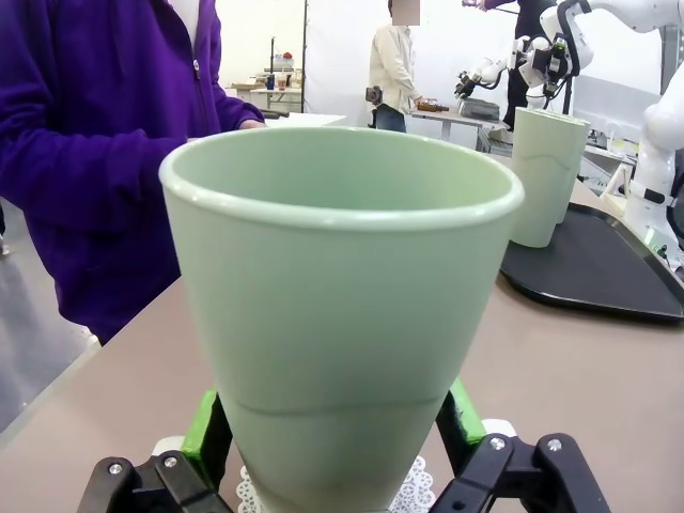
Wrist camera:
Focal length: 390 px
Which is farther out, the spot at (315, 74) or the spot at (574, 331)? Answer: the spot at (315, 74)
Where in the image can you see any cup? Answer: (342, 310)
